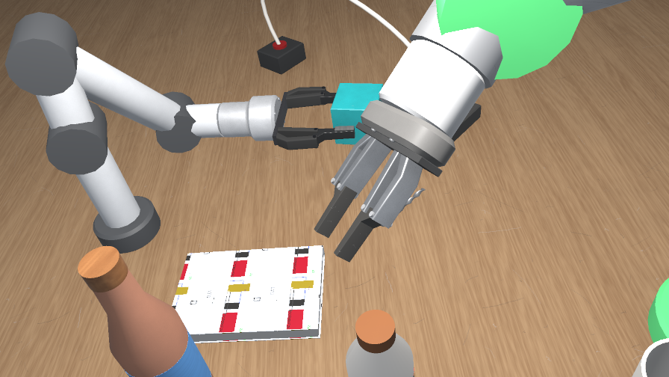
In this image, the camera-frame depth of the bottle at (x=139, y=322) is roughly 0.42 m.
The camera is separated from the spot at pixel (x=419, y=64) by 0.42 m.
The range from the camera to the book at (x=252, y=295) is 0.61 m.
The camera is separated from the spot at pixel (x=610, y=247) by 0.62 m.
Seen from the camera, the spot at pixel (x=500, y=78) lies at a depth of 0.43 m.
